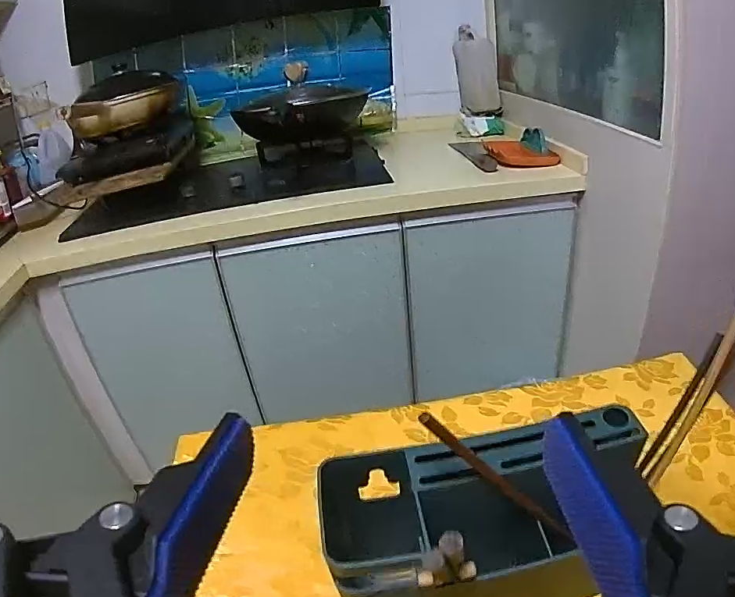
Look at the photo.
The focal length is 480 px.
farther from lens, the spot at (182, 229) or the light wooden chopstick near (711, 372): the spot at (182, 229)
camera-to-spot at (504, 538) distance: 12 inches
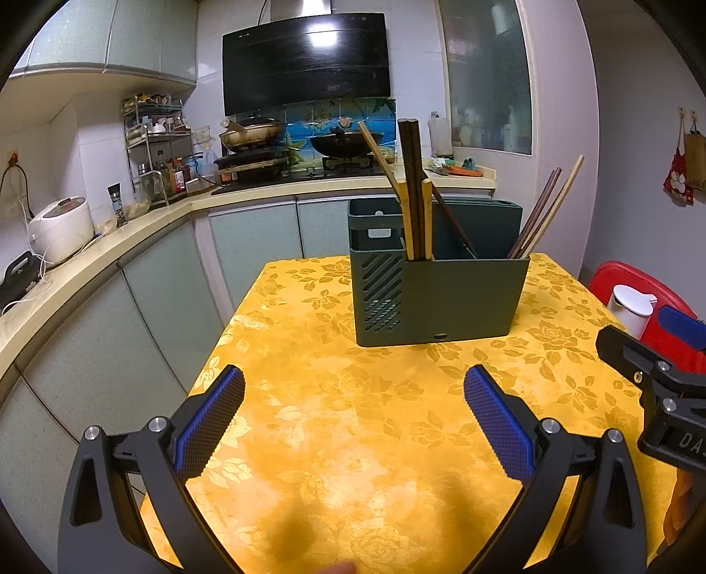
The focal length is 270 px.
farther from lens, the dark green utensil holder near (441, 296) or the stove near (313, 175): the stove
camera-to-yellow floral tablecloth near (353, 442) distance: 9 inches
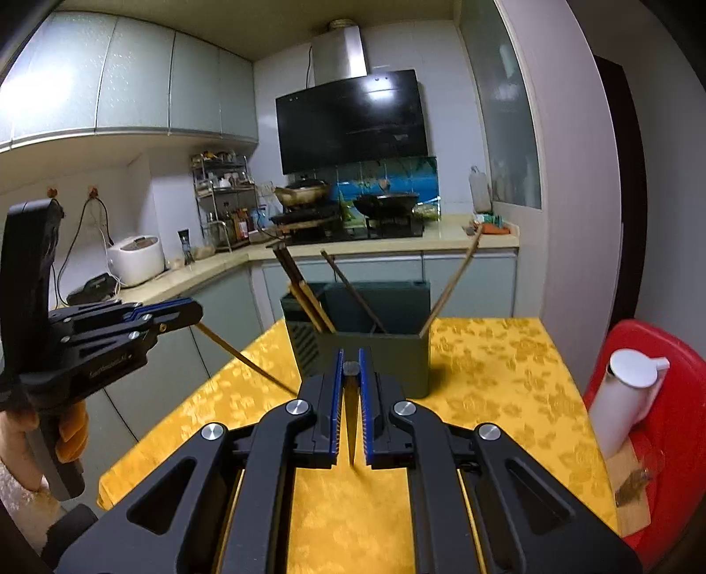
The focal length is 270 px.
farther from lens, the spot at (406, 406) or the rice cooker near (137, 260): the rice cooker near (137, 260)
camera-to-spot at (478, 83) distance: 41 inches
